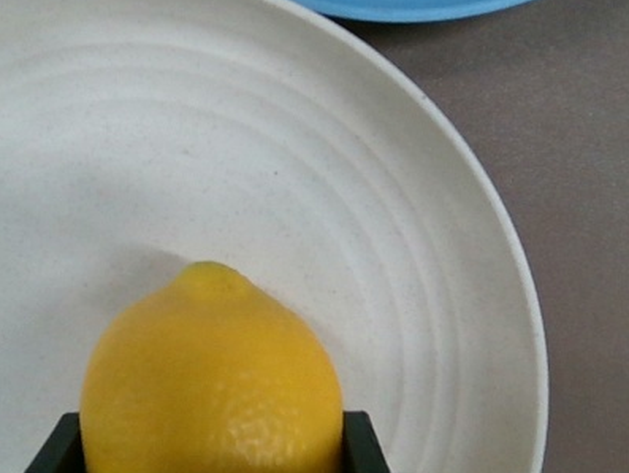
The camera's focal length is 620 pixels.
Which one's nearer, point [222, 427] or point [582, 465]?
point [222, 427]
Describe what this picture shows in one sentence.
A yellow lemon is held between two dark gripper fingers over a round off-white plate on a brownish-grey surface, with the edge of a blue object at the top.
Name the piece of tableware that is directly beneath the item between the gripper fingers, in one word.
Plate
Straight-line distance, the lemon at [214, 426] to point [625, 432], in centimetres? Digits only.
14.0
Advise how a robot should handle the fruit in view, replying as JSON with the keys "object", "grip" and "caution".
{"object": "lemon", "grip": "hold it firmly but gently from both sides", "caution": "avoid squeezing hard enough to bruise or split the peel"}
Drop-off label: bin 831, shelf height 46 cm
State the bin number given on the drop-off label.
Bin 831
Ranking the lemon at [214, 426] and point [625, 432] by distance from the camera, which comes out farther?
point [625, 432]
